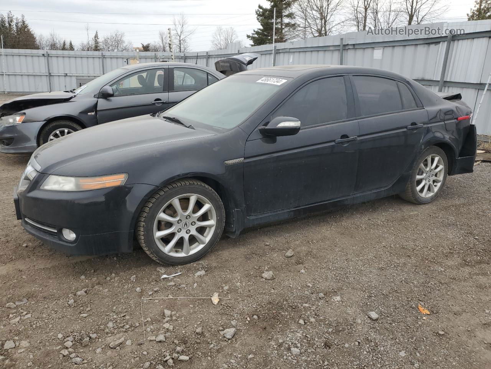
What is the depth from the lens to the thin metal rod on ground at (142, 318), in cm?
270.9
